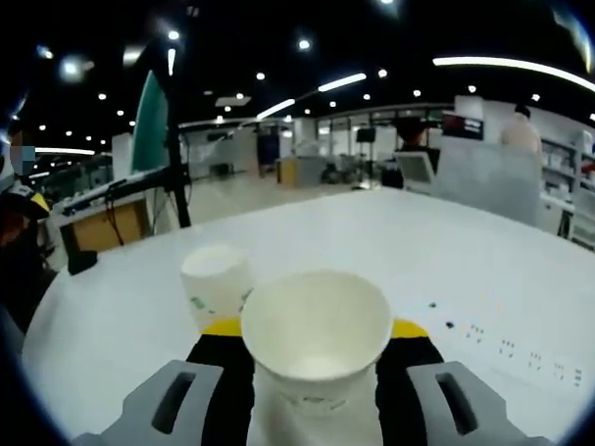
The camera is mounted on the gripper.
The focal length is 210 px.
In camera coordinates, pixel (252, 123) has a depth of 556.3 centimeters.
Measured point to point, pixel (453, 318) and pixel (311, 55) are 419.6 centimeters apart.
Of pixel (311, 55) and pixel (183, 253), the more remote from the camera is pixel (311, 55).
A string stretched from pixel (366, 147) to pixel (450, 373) would measure 604.6 centimeters.
Seen from the camera, pixel (200, 308) lies at a depth of 12.8 centimeters.
